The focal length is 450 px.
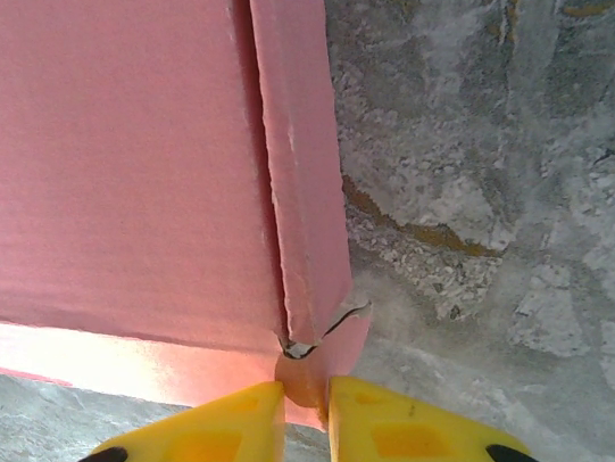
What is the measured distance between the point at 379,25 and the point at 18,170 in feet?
0.27

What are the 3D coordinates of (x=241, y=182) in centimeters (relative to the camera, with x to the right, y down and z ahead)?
(-1.1, -0.8, 7.6)

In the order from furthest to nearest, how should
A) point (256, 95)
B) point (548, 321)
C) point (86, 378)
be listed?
point (86, 378), point (548, 321), point (256, 95)

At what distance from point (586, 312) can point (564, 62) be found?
0.05m

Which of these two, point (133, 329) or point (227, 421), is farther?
point (133, 329)

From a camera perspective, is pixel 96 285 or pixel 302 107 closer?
pixel 302 107

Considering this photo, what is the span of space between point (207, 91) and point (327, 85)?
0.084 feet

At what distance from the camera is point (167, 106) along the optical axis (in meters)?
0.08

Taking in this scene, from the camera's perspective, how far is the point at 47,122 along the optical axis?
0.294 ft

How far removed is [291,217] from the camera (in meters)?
0.07

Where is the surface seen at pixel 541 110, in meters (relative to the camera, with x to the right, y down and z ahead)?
(0.042, -0.022, 0.080)

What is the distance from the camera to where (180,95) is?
77 millimetres

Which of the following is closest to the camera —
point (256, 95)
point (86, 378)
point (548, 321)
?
point (256, 95)

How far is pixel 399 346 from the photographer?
0.11 metres

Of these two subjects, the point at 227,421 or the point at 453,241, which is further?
the point at 453,241

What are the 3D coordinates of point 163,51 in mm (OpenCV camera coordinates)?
(-25, -31, 75)

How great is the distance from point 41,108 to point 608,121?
108 millimetres

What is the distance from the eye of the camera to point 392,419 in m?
0.07

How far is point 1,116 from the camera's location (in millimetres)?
94

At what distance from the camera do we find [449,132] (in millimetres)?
87

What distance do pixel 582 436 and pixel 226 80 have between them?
0.338 ft

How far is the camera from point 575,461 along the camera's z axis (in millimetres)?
98

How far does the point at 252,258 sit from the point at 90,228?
0.04 meters
